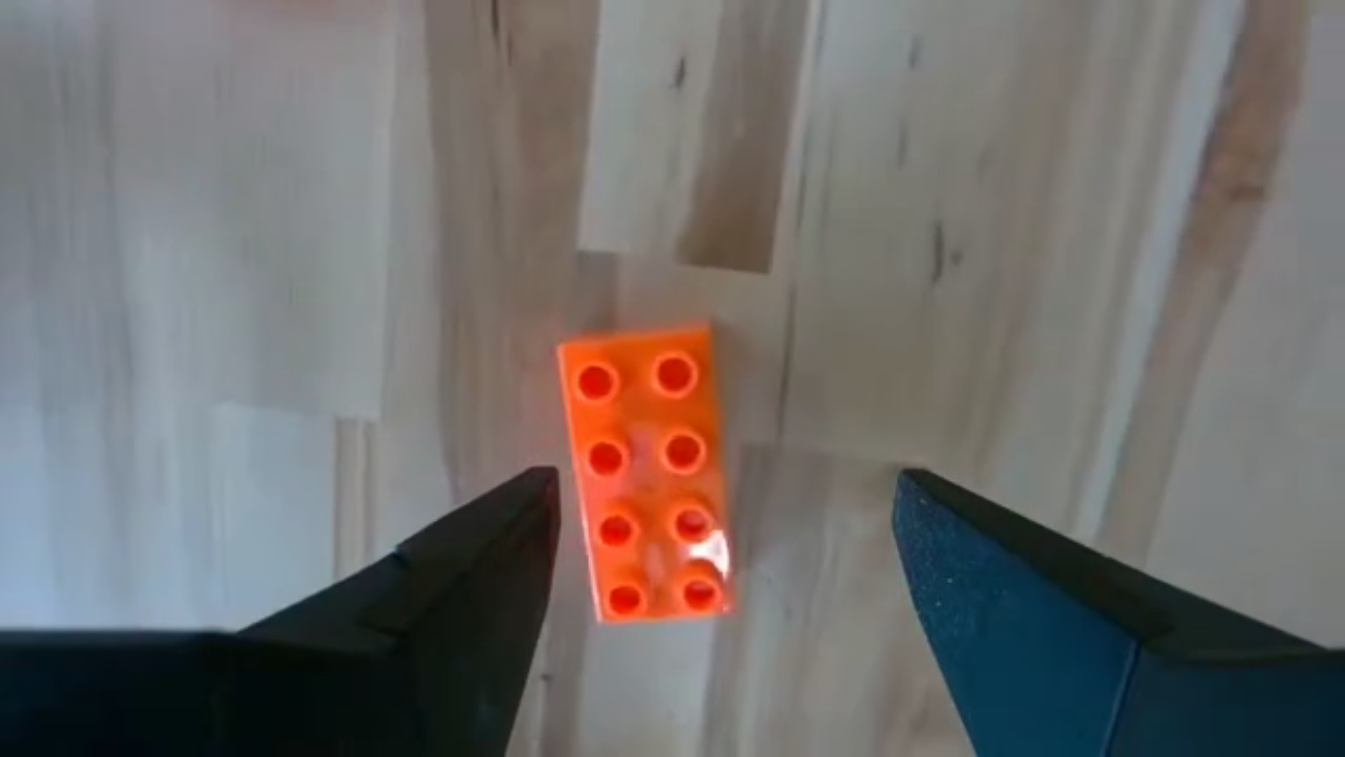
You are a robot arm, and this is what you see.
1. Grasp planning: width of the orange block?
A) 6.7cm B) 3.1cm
B)
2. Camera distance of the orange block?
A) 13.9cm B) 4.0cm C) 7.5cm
A)
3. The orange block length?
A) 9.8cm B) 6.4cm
B)
